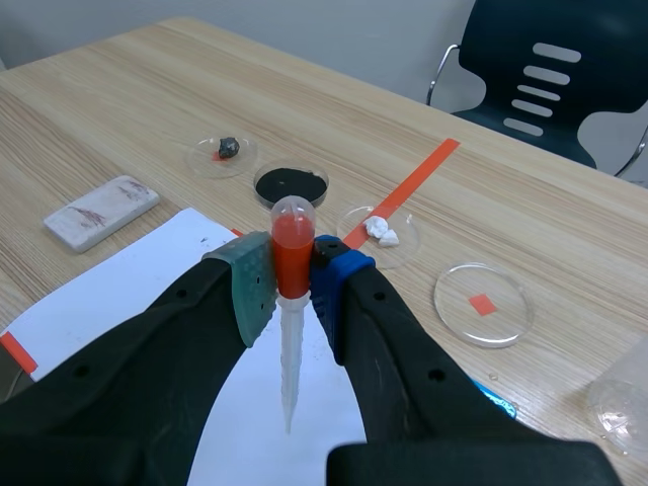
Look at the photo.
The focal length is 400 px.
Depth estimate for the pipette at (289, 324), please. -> 0.128m
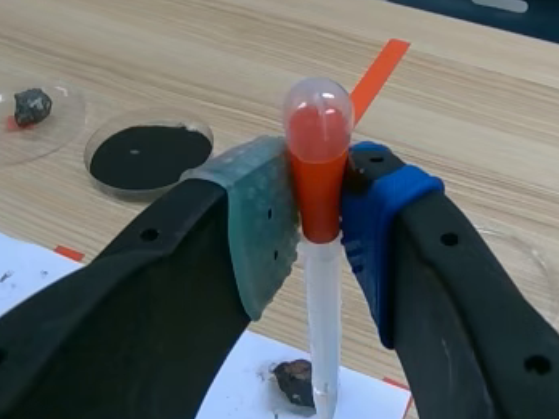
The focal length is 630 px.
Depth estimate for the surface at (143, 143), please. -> 0.480m
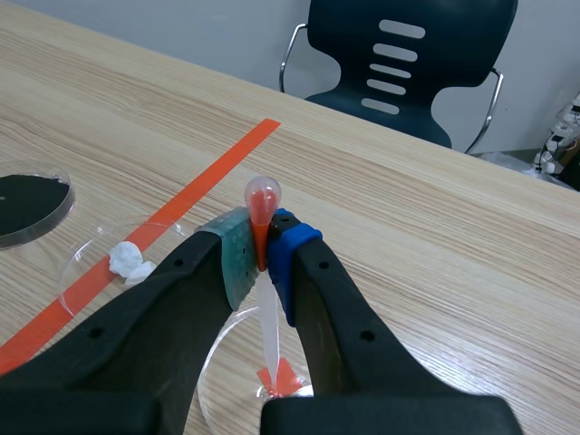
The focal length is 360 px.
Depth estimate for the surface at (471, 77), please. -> 0.819m
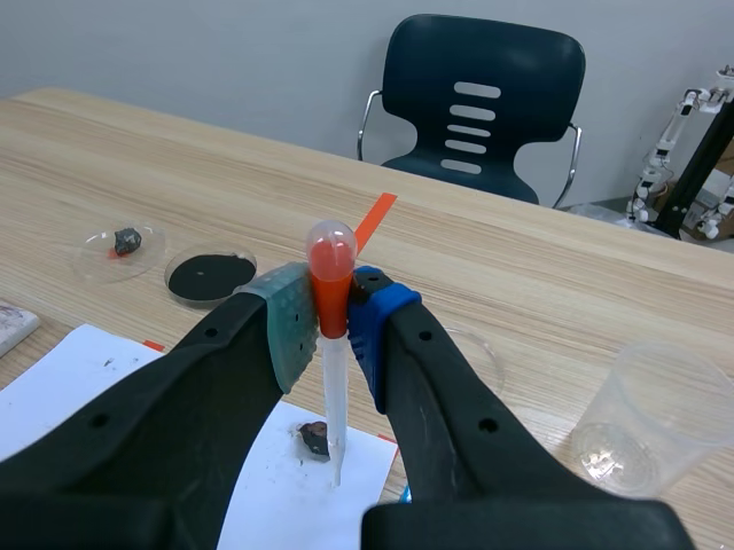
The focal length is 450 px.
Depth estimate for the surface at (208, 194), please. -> 0.564m
